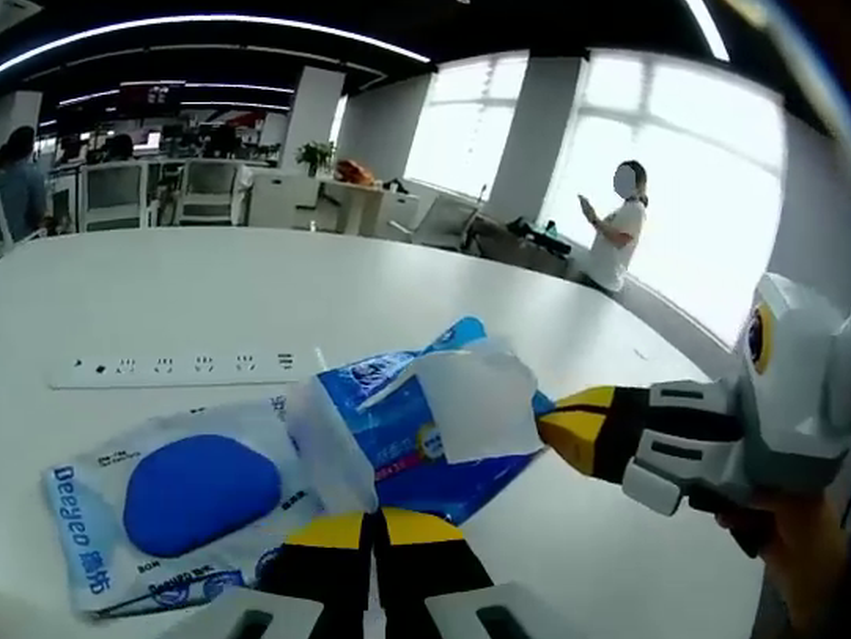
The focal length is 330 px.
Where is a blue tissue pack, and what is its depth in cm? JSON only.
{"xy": [411, 436], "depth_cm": 12.2}
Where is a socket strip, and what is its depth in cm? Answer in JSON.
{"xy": [175, 367], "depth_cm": 28.0}
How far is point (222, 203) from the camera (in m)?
2.120
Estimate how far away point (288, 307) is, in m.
0.436
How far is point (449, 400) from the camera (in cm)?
12.7
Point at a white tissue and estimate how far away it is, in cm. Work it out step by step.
Pixel: (478, 400)
Edge pixels: (443, 352), (457, 463)
Span in pixels = sqrt((457 - 443)**2 + (463 - 352)**2) = 112 px
Physical span ~ 4.5 cm
Depth = focal length * physical span / span in pixels = 330 * 4.5 / 112 = 13.3 cm
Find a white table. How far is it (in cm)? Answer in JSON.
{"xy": [198, 295], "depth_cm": 40.7}
